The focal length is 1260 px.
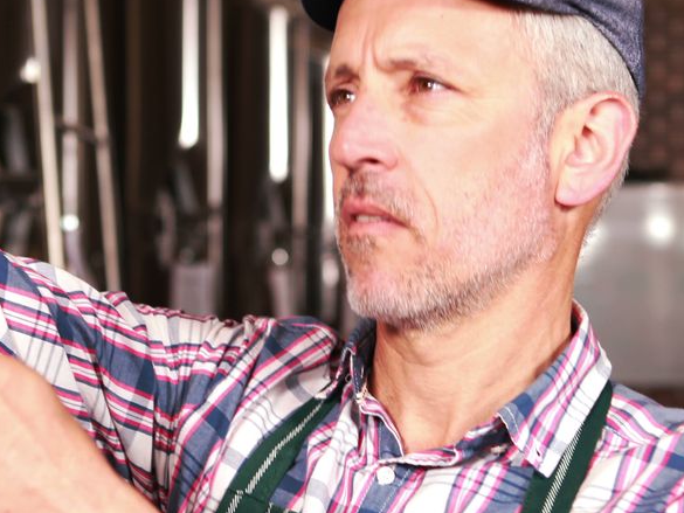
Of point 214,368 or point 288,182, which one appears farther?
point 288,182

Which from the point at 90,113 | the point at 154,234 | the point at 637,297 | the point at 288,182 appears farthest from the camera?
the point at 637,297

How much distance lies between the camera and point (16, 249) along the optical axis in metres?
2.44

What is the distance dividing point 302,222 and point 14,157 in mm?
3167

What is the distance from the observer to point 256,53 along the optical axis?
483 centimetres

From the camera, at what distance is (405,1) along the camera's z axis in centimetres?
132

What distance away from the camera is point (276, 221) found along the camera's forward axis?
204 inches

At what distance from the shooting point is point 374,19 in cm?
134

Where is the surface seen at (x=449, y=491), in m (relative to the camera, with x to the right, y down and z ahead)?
(0.11, 0.23, 1.26)

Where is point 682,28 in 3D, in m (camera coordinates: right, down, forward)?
(1.92, -1.29, 7.22)

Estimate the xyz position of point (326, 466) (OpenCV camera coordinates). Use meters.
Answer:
(-0.02, 0.22, 1.33)

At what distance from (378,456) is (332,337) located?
0.25 m

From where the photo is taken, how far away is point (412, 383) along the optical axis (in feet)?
4.53

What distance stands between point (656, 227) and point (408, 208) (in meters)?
5.85

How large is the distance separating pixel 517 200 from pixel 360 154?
0.18m

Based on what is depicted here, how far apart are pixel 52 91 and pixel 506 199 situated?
60.2 inches

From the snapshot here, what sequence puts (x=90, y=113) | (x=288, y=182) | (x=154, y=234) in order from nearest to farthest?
(x=90, y=113), (x=154, y=234), (x=288, y=182)

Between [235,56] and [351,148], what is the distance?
11.2 ft

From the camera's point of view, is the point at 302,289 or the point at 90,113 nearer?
the point at 90,113

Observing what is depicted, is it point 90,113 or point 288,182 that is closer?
point 90,113

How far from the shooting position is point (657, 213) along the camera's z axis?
6.92 metres

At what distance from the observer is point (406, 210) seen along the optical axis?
4.31 ft

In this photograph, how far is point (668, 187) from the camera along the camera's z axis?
272 inches
